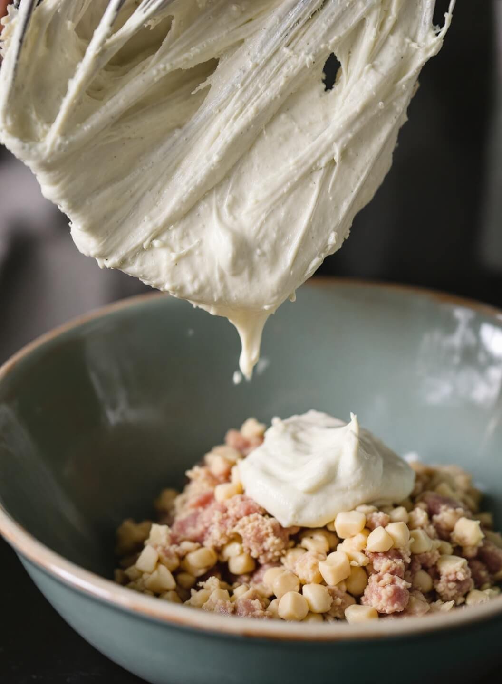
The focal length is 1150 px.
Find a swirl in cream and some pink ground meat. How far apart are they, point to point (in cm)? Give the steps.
Swirl in cream: at (321, 469), depth ≈ 40.6 cm
Pink ground meat: at (386, 593), depth ≈ 37.7 cm
Gap in the image plane ≈ 4.2 cm
Depth gap = 40.6 − 37.7 = 2.9 cm
Distance = √(gap in the image plane² + depth gap²) = √(4.2² + 2.9²) = 5.1 cm
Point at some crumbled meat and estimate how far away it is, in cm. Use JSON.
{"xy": [262, 537], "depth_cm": 40.4}
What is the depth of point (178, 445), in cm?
49.5
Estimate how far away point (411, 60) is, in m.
0.383
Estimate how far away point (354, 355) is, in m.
0.510
